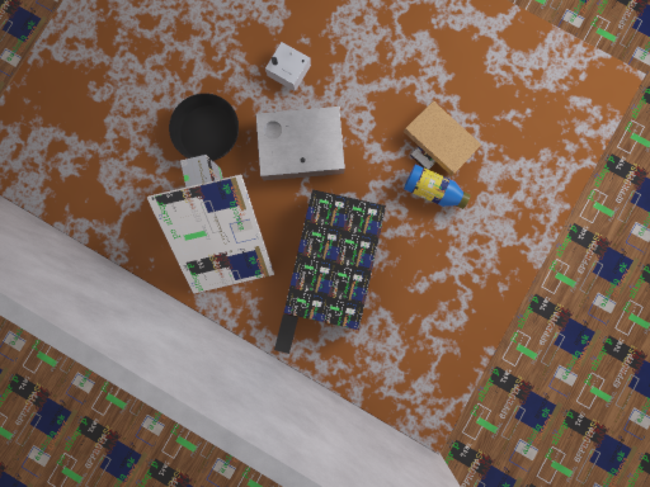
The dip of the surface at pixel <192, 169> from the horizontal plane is 0 deg.
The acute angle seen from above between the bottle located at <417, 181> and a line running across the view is 24 deg.
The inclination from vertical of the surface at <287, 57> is 88 deg.
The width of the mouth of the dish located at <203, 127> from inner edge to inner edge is 13 cm.
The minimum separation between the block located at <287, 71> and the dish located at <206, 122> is 10 cm.
